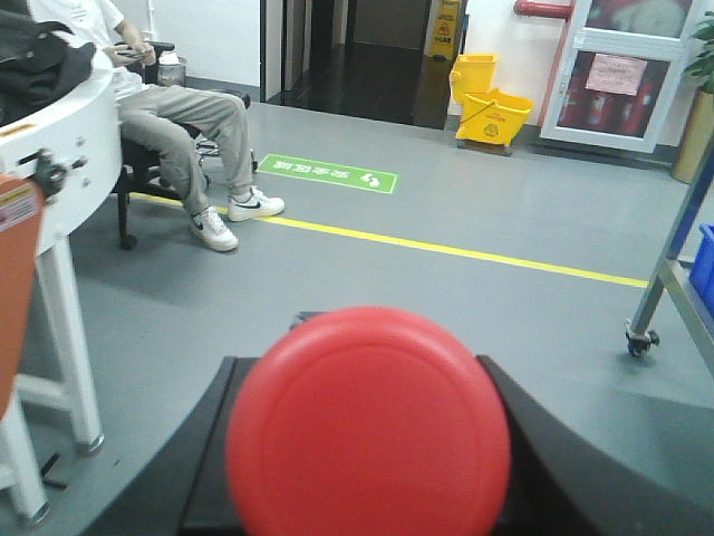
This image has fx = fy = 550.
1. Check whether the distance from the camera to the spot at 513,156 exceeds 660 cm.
no
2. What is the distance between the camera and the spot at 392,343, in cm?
7.7 cm, roughly.
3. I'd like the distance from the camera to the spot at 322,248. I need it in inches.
I'd estimate 91.0 in.
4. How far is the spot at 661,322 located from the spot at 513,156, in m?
roughly 1.677 m
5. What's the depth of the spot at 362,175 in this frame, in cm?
Roughly 302.4 cm from the viewpoint.
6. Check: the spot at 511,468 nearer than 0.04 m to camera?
no
